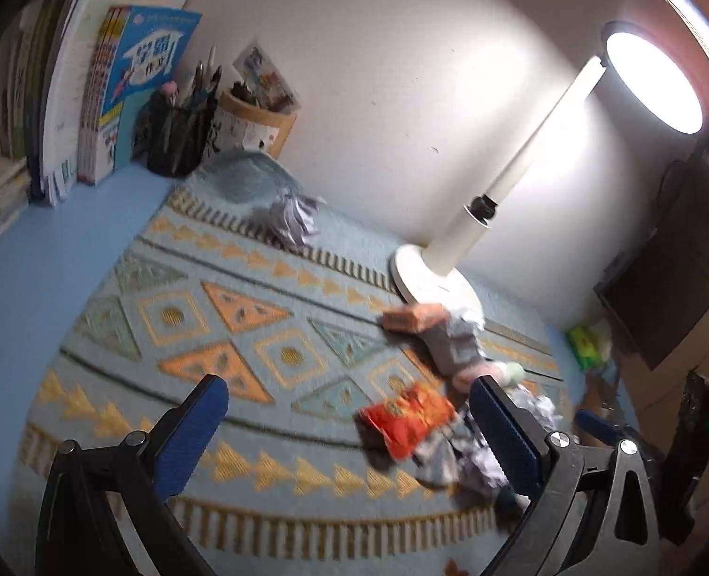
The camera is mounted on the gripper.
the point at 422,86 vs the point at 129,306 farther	the point at 422,86
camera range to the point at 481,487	19 cm
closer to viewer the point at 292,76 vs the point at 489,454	the point at 489,454
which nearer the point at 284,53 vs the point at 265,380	the point at 265,380
